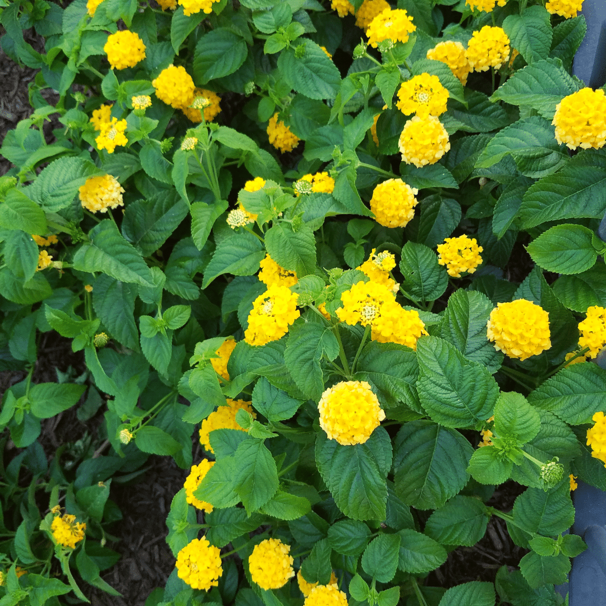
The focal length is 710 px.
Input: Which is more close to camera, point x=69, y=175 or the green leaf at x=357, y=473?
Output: The green leaf at x=357, y=473 is the nearer one.
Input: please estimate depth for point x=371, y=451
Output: Around 0.422 metres.
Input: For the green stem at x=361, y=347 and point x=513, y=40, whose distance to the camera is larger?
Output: That would be point x=513, y=40.
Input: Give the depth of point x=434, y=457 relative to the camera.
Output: I'd say 0.439 metres.
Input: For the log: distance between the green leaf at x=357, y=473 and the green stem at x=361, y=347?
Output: That's roughly 0.075 metres.
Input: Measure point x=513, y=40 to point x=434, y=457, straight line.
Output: Around 0.308 metres, point to point.
